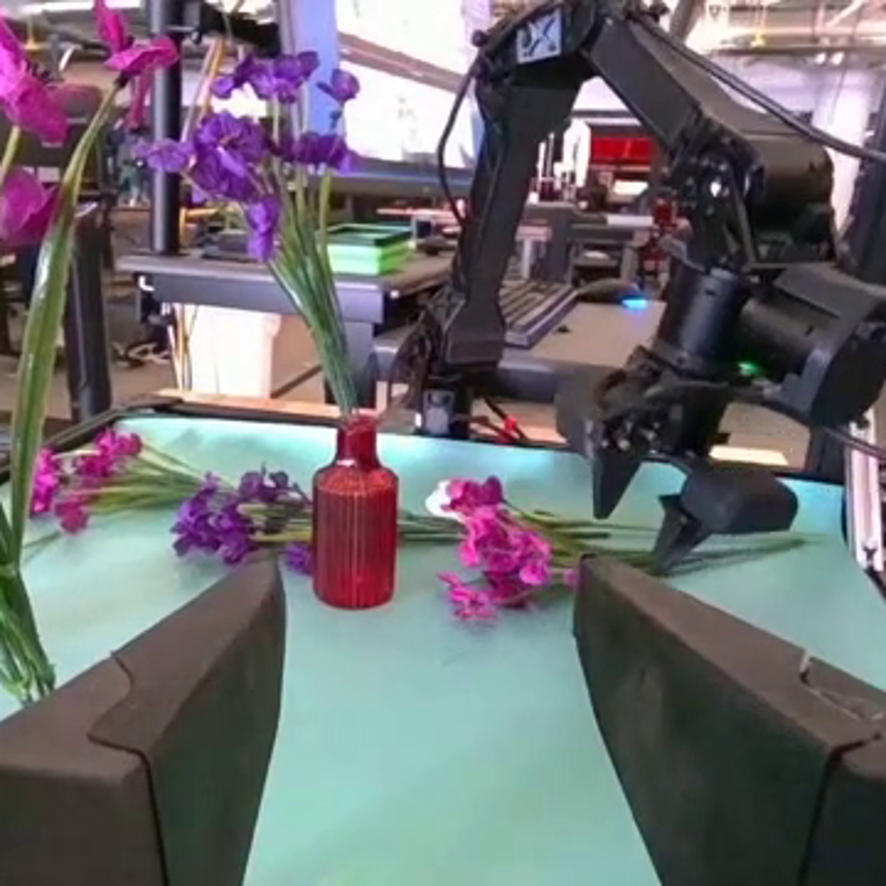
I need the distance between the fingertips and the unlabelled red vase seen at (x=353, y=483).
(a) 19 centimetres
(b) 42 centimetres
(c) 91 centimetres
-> (b)
